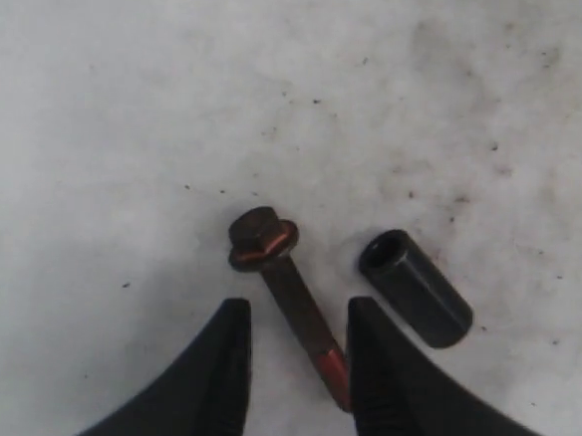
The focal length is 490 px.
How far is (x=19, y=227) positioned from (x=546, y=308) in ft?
0.52

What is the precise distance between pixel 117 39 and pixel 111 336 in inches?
3.21

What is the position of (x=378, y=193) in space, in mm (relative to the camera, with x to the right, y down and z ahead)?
(25, -7, 140)

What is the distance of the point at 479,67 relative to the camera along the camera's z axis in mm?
132

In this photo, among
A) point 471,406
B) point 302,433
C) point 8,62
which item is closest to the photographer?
point 471,406

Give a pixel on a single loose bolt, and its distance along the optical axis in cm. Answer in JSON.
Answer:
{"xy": [281, 270], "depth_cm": 13.0}

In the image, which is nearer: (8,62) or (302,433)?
(8,62)

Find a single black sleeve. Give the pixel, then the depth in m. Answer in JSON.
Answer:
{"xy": [415, 291], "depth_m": 0.135}

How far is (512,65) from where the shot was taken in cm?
13.3

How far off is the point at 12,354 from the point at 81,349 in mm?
18

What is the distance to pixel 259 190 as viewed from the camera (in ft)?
0.44

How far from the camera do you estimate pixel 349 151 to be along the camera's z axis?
135mm

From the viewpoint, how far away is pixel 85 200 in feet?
0.42

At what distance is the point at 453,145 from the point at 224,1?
7.3cm

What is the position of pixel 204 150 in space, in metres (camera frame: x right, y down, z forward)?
(-0.023, -0.018, 0.129)

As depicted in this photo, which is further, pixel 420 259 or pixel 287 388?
pixel 287 388

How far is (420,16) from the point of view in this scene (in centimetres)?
12.6

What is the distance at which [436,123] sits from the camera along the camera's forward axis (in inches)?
5.34

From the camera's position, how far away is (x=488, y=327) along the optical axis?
0.16 meters
